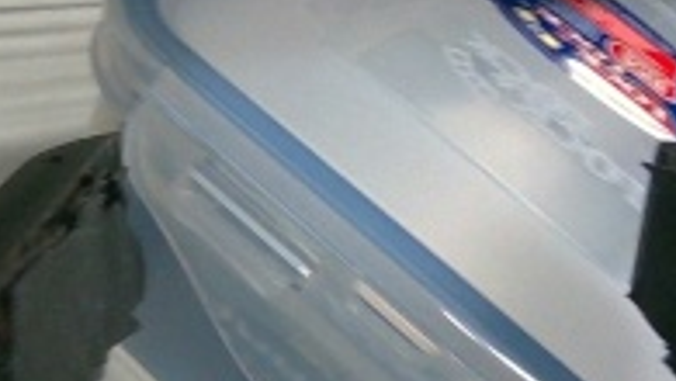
depth at the container seen at (x=410, y=178): 10.9 centimetres
depth at the point at (x=185, y=102): 9.8 centimetres
depth at the point at (x=12, y=39): 18.4 centimetres
depth at the point at (x=12, y=102): 17.1 centimetres
depth at the point at (x=251, y=181): 10.0 centimetres
depth at the point at (x=646, y=1): 19.3 centimetres
the point at (x=331, y=213) depth (from camera): 9.8 centimetres
lens-to-point at (x=487, y=64) distance: 13.7 centimetres
